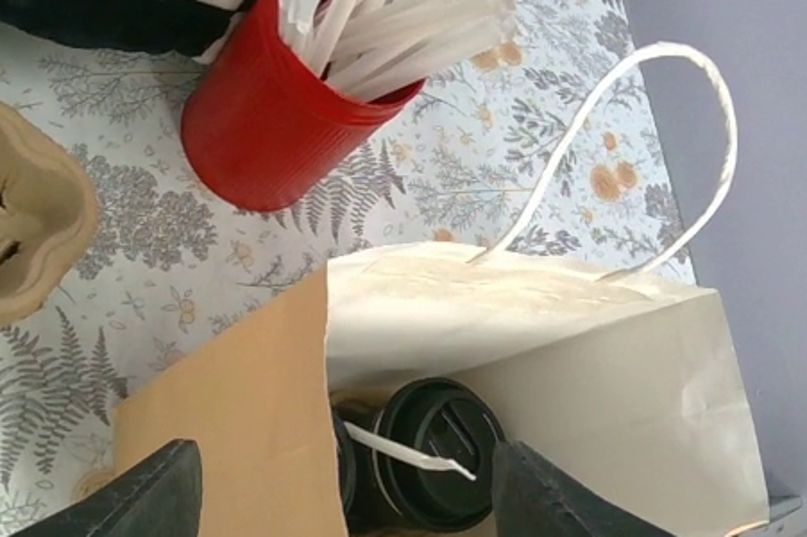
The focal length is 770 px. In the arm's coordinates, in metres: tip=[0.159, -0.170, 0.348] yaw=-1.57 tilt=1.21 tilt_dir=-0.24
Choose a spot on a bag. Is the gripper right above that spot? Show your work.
Bag: pixel (587, 349)
Going straight down, the gripper lands at: (33, 522)
Gap right in the picture ~ 0.241 m
Gap up in the picture ~ 0.091 m
Picture right, in the arm's axes = (cos(yaw), sin(yaw)) = (cos(-1.57), sin(-1.57)) = (0.001, -1.000)
Picture up, in the arm's axes = (-sin(yaw), cos(yaw)) = (1.000, 0.001)
Move = gap right * picture right + gap up * picture up = 0.241 * (0.001, -1.000) + 0.091 * (1.000, 0.001) = (0.091, -0.241) m
New position = tip + move = (0.159, -0.170) + (0.091, -0.241) = (0.250, -0.411) m
Distance to move = sqrt(0.091**2 + (-0.241)**2) = 0.258 m
Lined up (within 0.02 m)? 0.258 >= 0.02, so no
